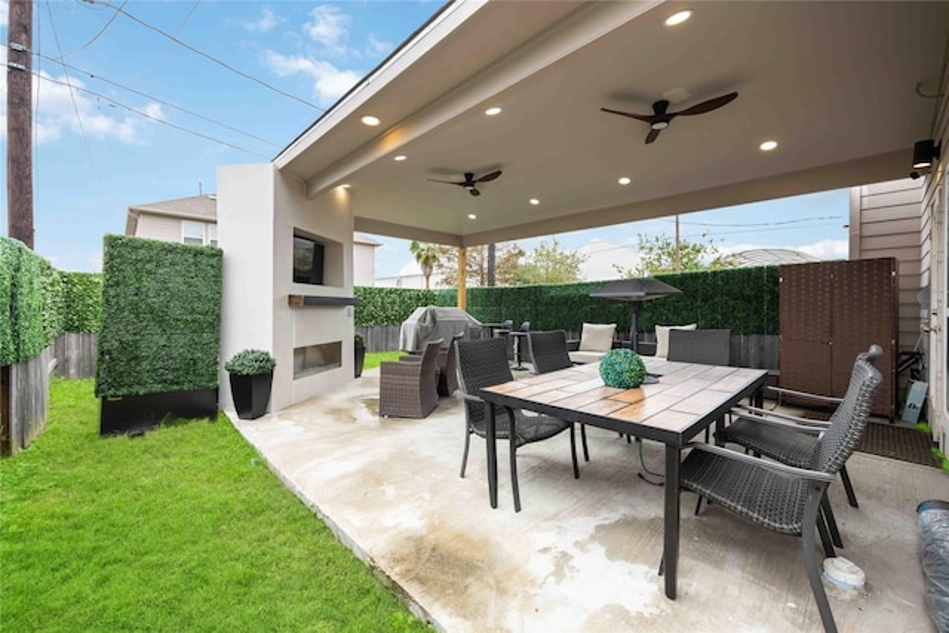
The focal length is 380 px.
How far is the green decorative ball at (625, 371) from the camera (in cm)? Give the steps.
Edge pixels: (598, 369), (646, 369)
Actual size: about 33.1 cm
Size in pixels = 646 - 598 = 48 px
Distance = focal length * actual size / size in pixels = 380 * 33.1 / 48 = 262.0 cm
